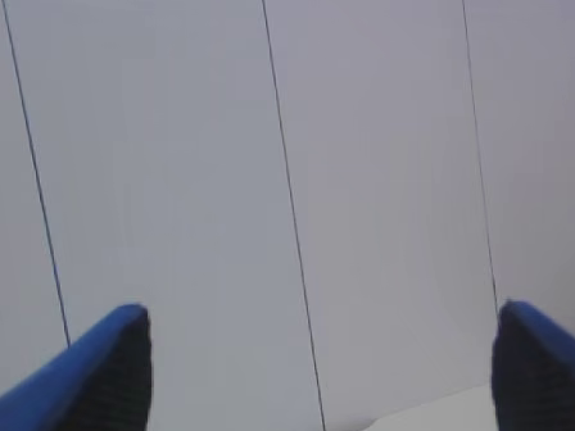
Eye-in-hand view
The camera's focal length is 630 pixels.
est. distance the spot at pixel (x=516, y=257) to the spot at pixel (x=263, y=140) (cm)	58.8
est. distance the spot at pixel (x=288, y=418) to the spot at pixel (x=189, y=305) (cm)	28.7
est. distance the spot at pixel (x=442, y=169) to the spot at pixel (x=440, y=353) (cm)	36.4
the spot at pixel (x=442, y=169) distance to camera (cm)	120.4
the spot at pixel (x=263, y=140) observed depth (cm)	108.2
nearer the camera, the spot at pixel (x=440, y=353) or the spot at pixel (x=226, y=135)	spot at pixel (x=226, y=135)
the spot at pixel (x=288, y=418) depth estimate (cm)	117.1
